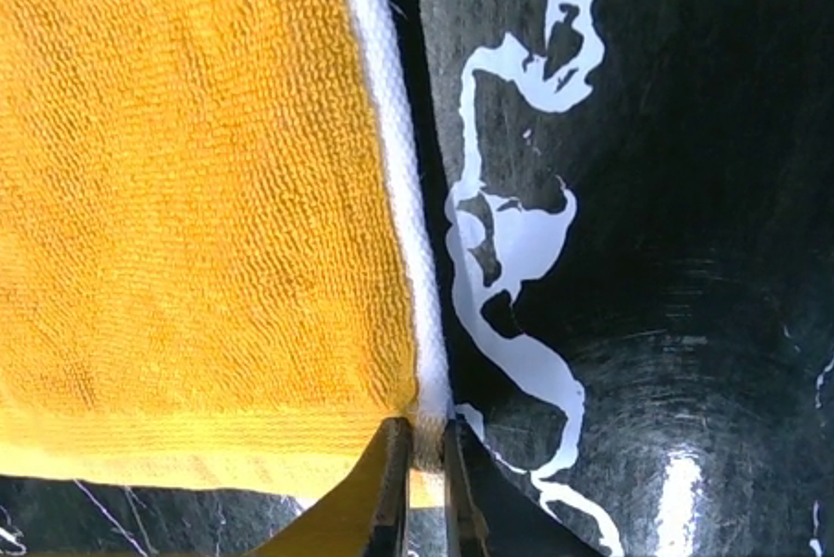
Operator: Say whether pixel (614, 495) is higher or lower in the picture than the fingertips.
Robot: Lower
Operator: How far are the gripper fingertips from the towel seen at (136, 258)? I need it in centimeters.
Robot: Around 7.1 centimeters
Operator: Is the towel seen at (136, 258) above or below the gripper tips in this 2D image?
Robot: Above
